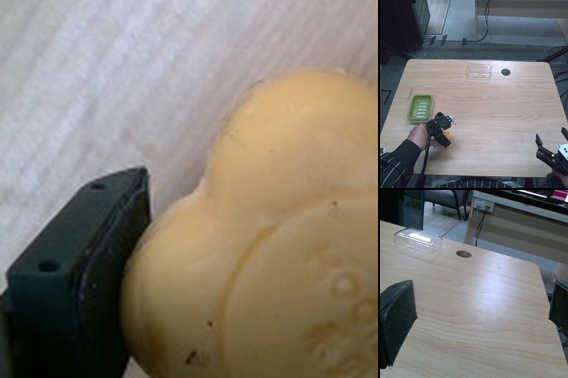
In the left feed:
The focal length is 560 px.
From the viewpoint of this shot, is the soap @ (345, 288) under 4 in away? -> yes
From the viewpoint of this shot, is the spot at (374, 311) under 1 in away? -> no
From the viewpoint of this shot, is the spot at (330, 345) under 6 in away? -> yes
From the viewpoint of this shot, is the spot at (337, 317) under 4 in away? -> yes
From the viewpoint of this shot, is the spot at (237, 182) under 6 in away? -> yes
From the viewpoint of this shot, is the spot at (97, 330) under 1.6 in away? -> no
